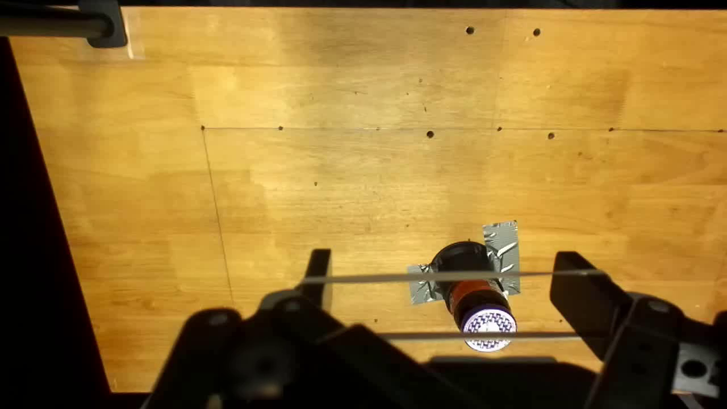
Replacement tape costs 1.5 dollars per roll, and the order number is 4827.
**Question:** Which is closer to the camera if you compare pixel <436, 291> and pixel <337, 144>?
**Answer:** pixel <337, 144>

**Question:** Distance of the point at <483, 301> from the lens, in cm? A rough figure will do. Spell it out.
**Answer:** fifty-one centimetres

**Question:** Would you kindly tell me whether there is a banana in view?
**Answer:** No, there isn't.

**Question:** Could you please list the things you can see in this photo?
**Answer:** There is a wooden surface with small dark holes, silver tape, a dark cylindrical object with a patterned white and purple top, a dark bar in a corner, and black gripper parts with thin pale bands.

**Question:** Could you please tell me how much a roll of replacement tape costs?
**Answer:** A roll of replacement tape costs 1.5 dollars.

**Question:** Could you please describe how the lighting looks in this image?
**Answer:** The wooden surface is brightly lit with a warm tone, while the gripper in the foreground is very dark.

